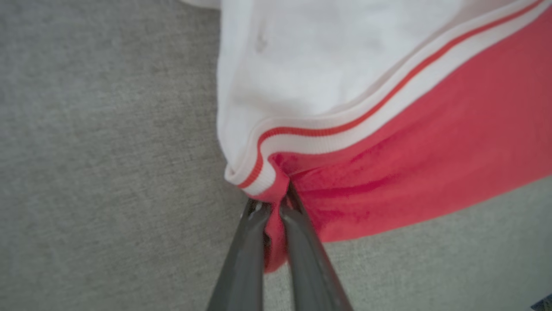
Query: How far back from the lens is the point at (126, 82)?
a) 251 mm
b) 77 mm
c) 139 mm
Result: b
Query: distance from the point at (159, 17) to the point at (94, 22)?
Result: 24 mm
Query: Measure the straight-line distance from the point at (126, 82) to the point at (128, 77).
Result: 2 mm
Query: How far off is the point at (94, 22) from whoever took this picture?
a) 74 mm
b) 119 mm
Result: a
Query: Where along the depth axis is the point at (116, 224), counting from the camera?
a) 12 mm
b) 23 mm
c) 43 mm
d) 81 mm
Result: d
